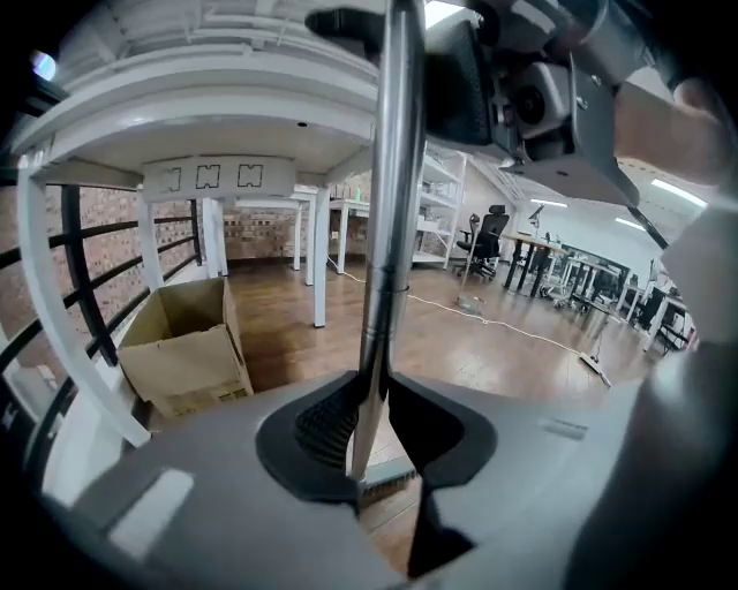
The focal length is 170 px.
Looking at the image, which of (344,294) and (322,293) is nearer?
(322,293)

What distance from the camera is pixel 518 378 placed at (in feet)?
2.116

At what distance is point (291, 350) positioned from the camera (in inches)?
28.88

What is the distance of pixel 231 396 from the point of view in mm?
418

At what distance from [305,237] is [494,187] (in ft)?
17.546

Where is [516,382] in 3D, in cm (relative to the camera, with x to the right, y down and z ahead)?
(69.8, 43.3, 62.6)

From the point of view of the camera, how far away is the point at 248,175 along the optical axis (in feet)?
1.353

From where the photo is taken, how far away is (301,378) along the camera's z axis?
0.605m

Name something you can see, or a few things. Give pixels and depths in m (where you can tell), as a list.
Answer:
- white table legs (321, 259): 0.794 m
- cardboard box (190, 345)

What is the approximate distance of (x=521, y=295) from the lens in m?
1.950

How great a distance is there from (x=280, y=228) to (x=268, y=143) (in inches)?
70.00

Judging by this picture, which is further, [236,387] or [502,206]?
[502,206]

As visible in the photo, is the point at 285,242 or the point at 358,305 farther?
the point at 285,242

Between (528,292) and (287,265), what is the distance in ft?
11.424

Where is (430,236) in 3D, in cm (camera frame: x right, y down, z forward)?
(121.7, -109.7, 327.7)

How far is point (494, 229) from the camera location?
90.10 inches

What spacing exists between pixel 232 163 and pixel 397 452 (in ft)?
3.235

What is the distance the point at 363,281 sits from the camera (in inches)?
67.22
